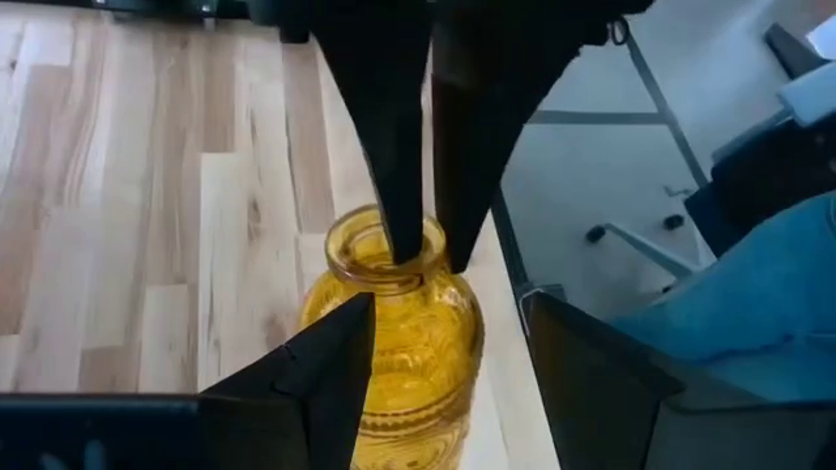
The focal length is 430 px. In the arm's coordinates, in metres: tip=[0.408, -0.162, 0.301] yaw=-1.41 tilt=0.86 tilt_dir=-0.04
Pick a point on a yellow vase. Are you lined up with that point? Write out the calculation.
Yellow vase: pixel (431, 332)
Where the gripper would land, going straight down: (438, 334)
Error right in the image ≈ -0.002 m
Error up in the image ≈ 0.000 m
Image right, in the arm's axes = (cos(yaw), sin(yaw)) = (cos(-1.41), sin(-1.41)) = (0.160, -0.987)
Image up, in the arm's axes = (-sin(yaw), cos(yaw)) = (0.987, 0.160)
Move = error right × image right + error up × image up = -0.002 × (0.160, -0.987) + 0.000 × (0.987, 0.160) = (0.000, 0.002) m
Goal = tip + move = (0.408, -0.162) + (0.000, 0.002) = (0.408, -0.160) m
Length of the move = √(0.000² + 0.002²) = 0.002 m
Lined up (within 0.02 m)? 0.002 < 0.02, so yes
